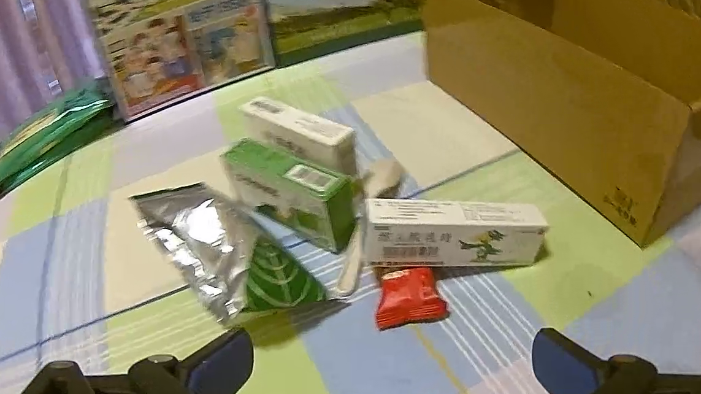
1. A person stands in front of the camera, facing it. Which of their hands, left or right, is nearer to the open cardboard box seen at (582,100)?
Left
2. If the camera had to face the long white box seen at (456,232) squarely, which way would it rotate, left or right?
Right
